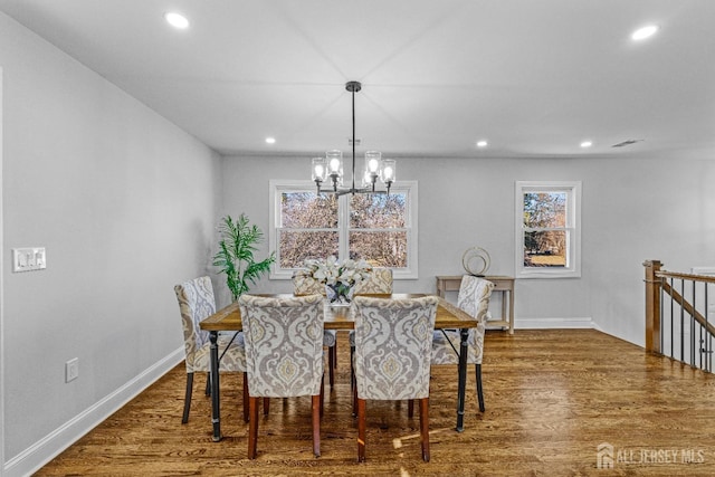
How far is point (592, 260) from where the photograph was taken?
568 centimetres

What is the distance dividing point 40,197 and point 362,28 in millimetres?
2042

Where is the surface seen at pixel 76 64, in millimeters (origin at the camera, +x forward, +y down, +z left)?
(2549, -1131, 1823)

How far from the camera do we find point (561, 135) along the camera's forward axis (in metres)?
4.42

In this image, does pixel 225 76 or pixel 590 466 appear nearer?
pixel 590 466

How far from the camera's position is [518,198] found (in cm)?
564

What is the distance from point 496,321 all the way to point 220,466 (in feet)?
13.7

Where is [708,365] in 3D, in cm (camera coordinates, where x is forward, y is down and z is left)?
(525, 170, -470)

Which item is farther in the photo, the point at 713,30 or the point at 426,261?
the point at 426,261

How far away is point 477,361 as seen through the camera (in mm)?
2828

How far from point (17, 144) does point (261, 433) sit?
219cm

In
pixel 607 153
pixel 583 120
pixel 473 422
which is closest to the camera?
pixel 473 422

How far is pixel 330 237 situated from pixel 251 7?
12.5 feet

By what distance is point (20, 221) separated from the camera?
6.88 ft

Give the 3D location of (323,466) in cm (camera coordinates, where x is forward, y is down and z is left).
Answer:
(223, 129, 19)

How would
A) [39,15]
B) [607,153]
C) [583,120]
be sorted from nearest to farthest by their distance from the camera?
1. [39,15]
2. [583,120]
3. [607,153]

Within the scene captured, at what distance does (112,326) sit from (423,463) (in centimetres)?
238

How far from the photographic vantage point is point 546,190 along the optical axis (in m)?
5.75

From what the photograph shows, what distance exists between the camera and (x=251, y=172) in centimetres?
545

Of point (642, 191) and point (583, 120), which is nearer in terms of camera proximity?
point (583, 120)

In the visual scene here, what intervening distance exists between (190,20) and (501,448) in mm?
3032

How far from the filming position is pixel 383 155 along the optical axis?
5543 millimetres

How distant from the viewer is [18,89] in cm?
209
